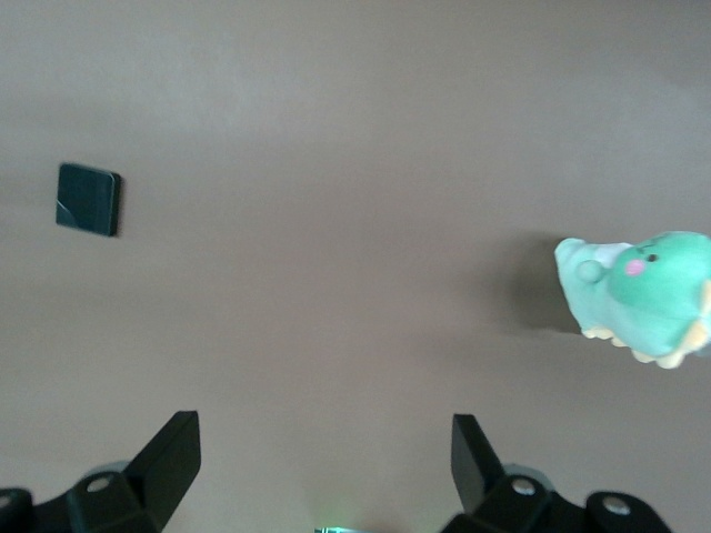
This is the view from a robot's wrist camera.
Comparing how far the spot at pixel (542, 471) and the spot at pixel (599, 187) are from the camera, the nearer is the spot at pixel (599, 187).
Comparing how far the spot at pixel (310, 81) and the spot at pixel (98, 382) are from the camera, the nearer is the spot at pixel (310, 81).
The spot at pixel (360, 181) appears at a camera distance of 547mm.
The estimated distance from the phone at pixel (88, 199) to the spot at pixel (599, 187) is 652mm.
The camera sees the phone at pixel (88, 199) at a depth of 549mm.
